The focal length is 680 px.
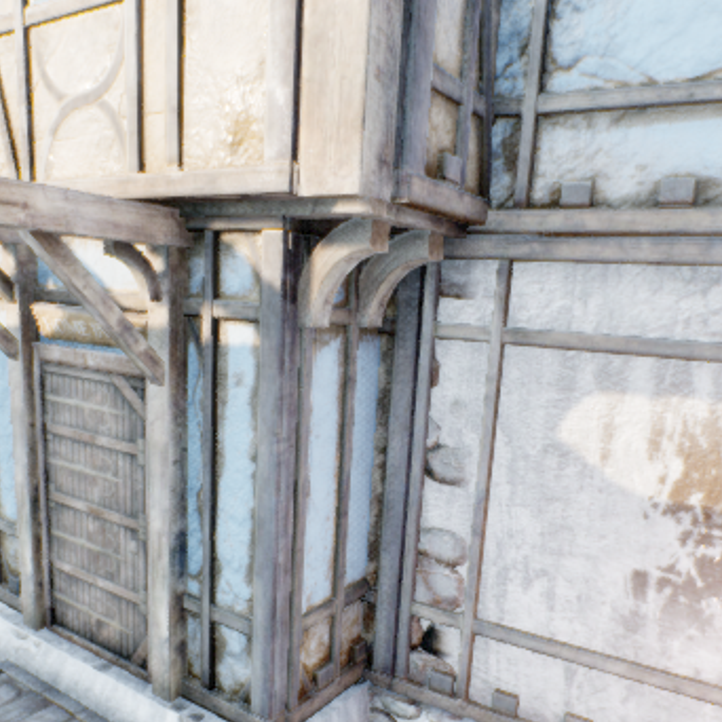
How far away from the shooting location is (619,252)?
356 centimetres

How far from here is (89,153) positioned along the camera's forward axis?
13.2 ft

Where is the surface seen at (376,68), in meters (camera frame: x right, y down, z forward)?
(0.07, -1.20, 3.03)

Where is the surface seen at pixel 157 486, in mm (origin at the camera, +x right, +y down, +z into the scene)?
(-1214, 766, 3963)

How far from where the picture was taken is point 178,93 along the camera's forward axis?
11.6 feet

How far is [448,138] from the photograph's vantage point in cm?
354

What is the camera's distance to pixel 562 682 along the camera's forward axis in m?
3.80

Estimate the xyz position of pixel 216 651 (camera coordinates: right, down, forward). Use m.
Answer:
(-0.89, 1.80, 3.96)

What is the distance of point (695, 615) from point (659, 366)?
1.35m

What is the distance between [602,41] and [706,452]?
7.01 ft

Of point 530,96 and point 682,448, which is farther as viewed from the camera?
point 530,96

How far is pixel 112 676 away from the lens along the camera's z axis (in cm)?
428

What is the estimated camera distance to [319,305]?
356 cm

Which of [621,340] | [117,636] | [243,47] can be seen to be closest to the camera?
[243,47]

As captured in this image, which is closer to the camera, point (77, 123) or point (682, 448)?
point (682, 448)

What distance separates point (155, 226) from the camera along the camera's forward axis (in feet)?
12.0

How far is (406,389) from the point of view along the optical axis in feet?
13.7

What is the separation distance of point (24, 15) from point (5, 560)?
3831 millimetres

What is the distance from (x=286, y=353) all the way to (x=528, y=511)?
1.69m

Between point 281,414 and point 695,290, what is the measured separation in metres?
2.18

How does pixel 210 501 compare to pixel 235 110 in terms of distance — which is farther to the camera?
pixel 210 501

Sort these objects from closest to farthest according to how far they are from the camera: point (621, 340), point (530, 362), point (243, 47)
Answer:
point (243, 47) → point (621, 340) → point (530, 362)

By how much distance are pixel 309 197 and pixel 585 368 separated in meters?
1.72
